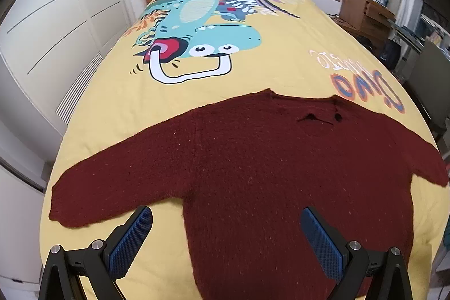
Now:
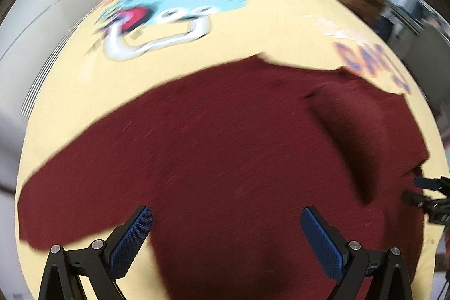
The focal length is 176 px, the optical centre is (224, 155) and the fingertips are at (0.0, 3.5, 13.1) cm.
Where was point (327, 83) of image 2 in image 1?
[322, 108]
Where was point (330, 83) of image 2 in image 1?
[324, 109]
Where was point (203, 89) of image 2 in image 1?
[226, 114]
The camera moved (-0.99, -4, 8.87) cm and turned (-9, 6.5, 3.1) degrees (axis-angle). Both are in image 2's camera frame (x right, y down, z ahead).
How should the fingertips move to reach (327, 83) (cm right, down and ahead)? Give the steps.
In image 1: (322, 108)
Lens distortion: too large to triangulate
Depth: about 22.7 cm
Right of the camera: about 16.4 cm
Down from the camera: about -11.5 cm
Offset = (right, down, depth) - fingertips = (16.4, -11.5, 22.7) - (0.0, 3.5, 13.1) = (16.4, -15.0, 9.6) cm
Between the fingers? no
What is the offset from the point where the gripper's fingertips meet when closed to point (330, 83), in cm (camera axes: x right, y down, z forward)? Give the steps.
In image 1: (324, 109)
Lens distortion: too large to triangulate
Depth: about 22.6 cm
Right of the camera: about 16.9 cm
Down from the camera: about -11.5 cm
Offset = (right, down, depth) - fingertips = (16.9, -11.5, 22.6) - (0.0, 3.5, 13.1) = (16.9, -15.0, 9.5) cm
Between the fingers? no
